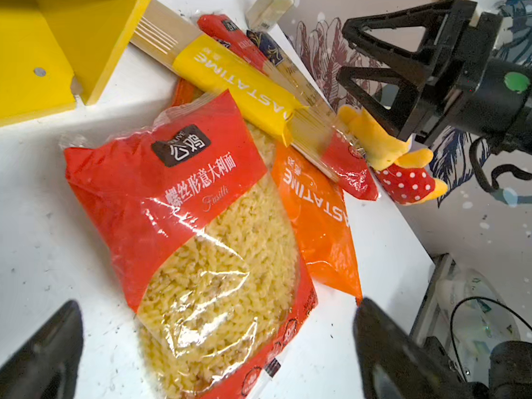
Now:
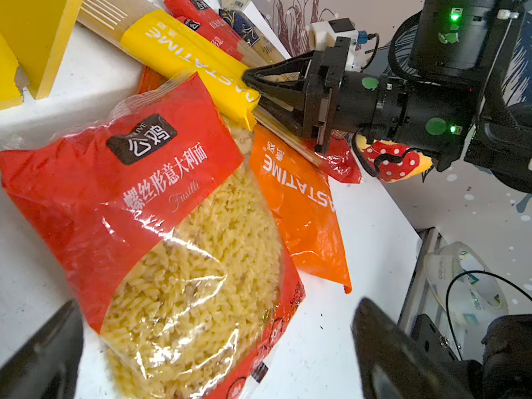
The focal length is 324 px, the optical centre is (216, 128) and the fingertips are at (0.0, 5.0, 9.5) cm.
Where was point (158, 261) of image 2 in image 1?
[190, 254]
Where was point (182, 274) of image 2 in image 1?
[210, 267]
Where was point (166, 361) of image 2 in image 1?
[193, 343]
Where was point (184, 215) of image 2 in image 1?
[214, 215]
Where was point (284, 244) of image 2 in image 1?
[300, 253]
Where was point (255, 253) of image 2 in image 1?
[274, 257]
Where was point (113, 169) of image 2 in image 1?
[156, 169]
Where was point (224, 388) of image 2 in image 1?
[241, 374]
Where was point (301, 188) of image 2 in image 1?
[317, 202]
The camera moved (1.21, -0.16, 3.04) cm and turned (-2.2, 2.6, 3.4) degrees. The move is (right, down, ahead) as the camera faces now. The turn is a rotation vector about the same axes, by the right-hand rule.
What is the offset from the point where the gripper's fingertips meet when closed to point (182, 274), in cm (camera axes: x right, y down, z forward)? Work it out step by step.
Same point in image 1: (210, 267)
Lens distortion: small
Without the rotation = (210, 267) rotated by (2.2, -2.6, -3.4) degrees = (203, 253)
Shift in x = 203 − 182 = 21 px
Pixels from centre = 203 − 216 = -13 px
Depth = (focal length × move right − pixels from centre × move ahead) ÷ shift = (324 × 1.21 − (-13) × 3.04) ÷ 21 = (392.04 − (-39.52)) ÷ 21 = 431.56 ÷ 21 = 20.6 cm
Right of the camera ≈ -2.2 cm
Down from the camera ≈ 8.7 cm
Offset = (right, down, depth) − fingertips = (-2.2, 8.7, 20.6) − (0.0, 5.0, 9.5) = (-2.2, 3.7, 11.1) cm
Between the fingers? no
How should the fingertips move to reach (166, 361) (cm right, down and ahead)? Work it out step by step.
Same point in image 1: (193, 343)
Lens distortion: small
Without the rotation = (193, 343) rotated by (2.2, -2.6, -3.4) degrees = (191, 328)
Shift in y = 328 − 361 = -33 px
Pixels from centre = 328 − 128 = 200 px
Depth = (focal length × move down − pixels from centre × move ahead) ÷ shift = (324 × (-0.16) − 200 × 3.04) ÷ (-33) = (-51.84 − 608) ÷ (-33) = -659.84 ÷ (-33) = 20.0 cm
Right of the camera ≈ -3.1 cm
Down from the camera ≈ 13.5 cm
Offset = (right, down, depth) − fingertips = (-3.1, 13.5, 20.0) − (0.0, 5.0, 9.5) = (-3.1, 8.5, 10.5) cm
Between the fingers? no
